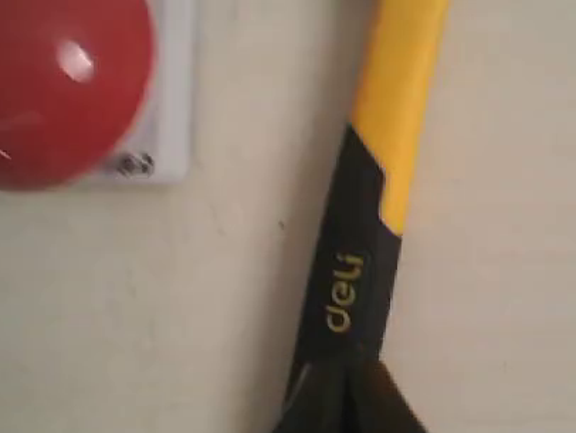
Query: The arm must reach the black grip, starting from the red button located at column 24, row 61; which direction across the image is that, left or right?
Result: right
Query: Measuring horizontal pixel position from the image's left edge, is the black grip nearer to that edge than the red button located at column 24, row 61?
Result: no
